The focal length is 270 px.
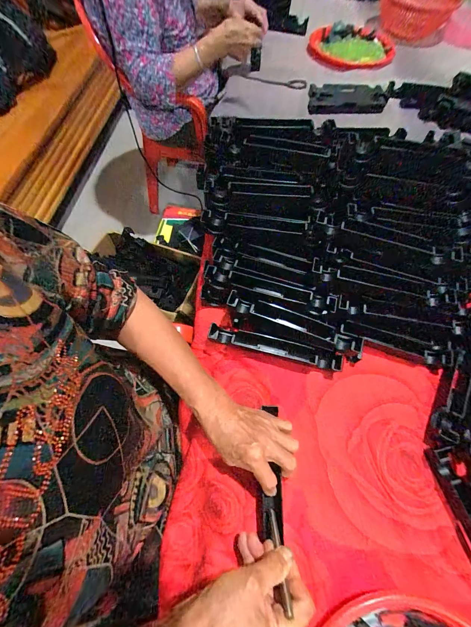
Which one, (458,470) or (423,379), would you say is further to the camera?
(423,379)

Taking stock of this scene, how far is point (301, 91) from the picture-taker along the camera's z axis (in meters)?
0.77

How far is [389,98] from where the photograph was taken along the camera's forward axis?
2.388ft

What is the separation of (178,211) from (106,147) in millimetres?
558

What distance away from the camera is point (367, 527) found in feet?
1.08

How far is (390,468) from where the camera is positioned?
355 mm

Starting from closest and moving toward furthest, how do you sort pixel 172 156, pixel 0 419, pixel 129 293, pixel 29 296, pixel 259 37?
pixel 0 419
pixel 29 296
pixel 129 293
pixel 259 37
pixel 172 156

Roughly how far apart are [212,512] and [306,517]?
0.12m

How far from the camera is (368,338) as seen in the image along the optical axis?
40.8 cm

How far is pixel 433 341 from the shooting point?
1.321 ft

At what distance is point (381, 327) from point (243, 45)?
2.768ft

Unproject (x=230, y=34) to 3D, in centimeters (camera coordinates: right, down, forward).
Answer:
(-1.3, -69.9, 67.6)

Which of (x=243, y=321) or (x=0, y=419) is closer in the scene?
(x=0, y=419)

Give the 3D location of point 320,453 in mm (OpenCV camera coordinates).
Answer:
(114, 187, 361)

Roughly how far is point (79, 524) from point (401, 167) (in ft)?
1.70

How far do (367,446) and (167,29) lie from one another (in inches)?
42.32

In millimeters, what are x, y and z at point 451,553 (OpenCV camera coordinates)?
(257, 285, 321)

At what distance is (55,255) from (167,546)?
0.38 m

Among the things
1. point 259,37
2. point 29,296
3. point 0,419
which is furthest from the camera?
point 259,37

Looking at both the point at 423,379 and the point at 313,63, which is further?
the point at 313,63

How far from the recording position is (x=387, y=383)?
1.305 ft

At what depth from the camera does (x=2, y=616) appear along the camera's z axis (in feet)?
0.51

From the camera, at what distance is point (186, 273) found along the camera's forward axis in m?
0.86
